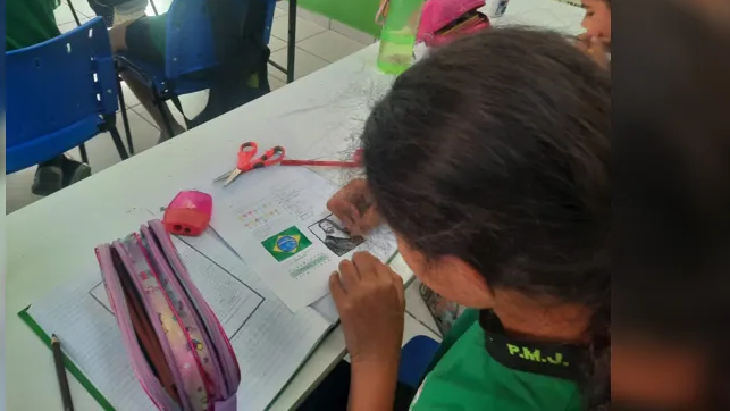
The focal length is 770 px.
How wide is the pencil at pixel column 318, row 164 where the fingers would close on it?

~0.8 cm

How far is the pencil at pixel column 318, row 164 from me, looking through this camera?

~114.0 cm

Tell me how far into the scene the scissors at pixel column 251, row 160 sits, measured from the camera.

~111.9 cm

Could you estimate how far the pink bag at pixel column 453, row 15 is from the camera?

~143.6 cm

